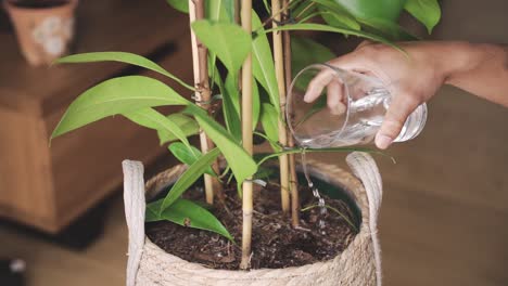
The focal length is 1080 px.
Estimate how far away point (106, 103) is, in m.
1.013
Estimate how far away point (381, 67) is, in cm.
103.3
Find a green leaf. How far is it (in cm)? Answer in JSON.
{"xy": [122, 60], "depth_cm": 103.0}
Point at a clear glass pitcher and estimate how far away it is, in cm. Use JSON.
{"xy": [341, 108], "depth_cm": 106.0}
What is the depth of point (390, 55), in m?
1.035
